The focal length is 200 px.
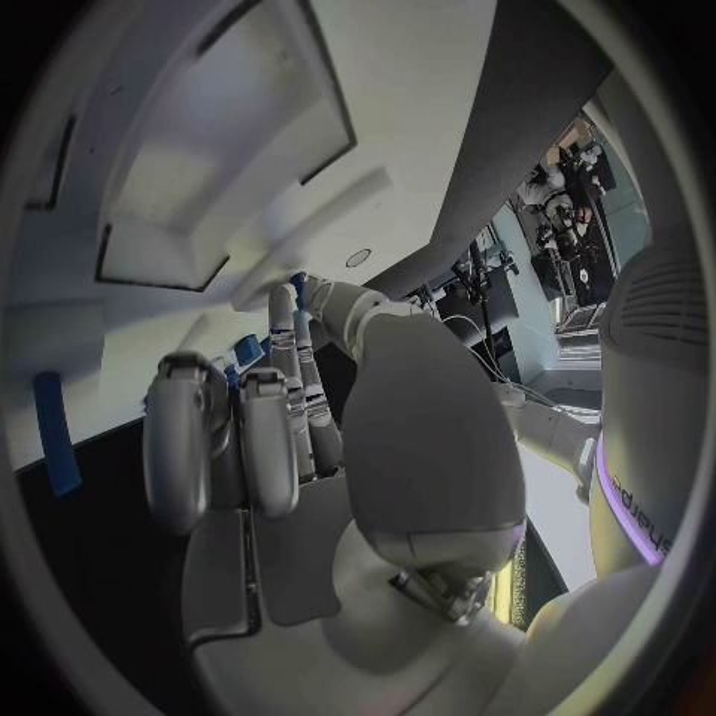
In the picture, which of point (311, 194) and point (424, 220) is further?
point (424, 220)

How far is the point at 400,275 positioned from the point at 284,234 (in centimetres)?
26.3

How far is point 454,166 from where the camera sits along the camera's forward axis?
9.8 cm

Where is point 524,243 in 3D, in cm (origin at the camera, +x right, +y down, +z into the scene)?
(237.5, -125.5, 200.5)

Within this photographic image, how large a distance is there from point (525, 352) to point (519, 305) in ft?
1.88

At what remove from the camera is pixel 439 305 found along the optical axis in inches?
51.07

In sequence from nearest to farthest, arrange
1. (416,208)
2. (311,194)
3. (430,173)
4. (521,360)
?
1. (311,194)
2. (430,173)
3. (416,208)
4. (521,360)

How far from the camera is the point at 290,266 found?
109 millimetres

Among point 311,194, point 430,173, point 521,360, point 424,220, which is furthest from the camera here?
point 521,360

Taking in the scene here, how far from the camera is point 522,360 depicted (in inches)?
91.63

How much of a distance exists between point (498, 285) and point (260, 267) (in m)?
1.52

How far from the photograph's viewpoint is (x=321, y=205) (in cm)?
8.6

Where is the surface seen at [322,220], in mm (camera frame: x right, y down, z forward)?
(-15, -55, 91)

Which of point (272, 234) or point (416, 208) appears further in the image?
point (416, 208)

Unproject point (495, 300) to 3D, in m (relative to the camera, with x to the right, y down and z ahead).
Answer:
(0.988, -0.311, 1.158)

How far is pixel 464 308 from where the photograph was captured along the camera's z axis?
1233 mm

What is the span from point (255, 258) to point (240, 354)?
0.09 metres

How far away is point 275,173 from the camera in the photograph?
0.04 metres

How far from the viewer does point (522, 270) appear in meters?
2.10

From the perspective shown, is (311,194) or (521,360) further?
(521,360)

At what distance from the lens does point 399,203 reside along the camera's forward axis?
11.6 centimetres

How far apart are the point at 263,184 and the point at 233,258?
0.172ft

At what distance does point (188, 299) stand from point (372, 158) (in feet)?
0.35
